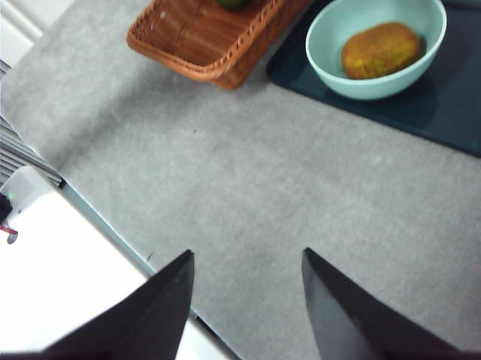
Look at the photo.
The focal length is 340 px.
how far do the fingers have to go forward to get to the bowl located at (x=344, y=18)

28.2 centimetres

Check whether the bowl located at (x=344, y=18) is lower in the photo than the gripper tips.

no

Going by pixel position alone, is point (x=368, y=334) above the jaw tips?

no

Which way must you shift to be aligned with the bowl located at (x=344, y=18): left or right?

right

